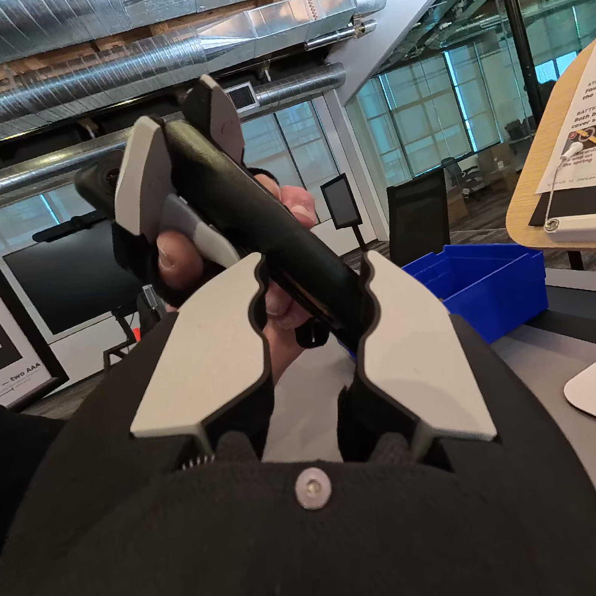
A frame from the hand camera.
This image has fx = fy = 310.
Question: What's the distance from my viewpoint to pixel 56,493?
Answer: 0.06 meters

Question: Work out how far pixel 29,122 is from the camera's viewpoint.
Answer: 2.81 meters

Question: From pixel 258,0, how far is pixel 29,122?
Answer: 2.50 meters

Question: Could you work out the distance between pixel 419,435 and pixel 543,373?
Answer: 0.39 meters

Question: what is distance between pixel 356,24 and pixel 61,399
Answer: 6.23 meters

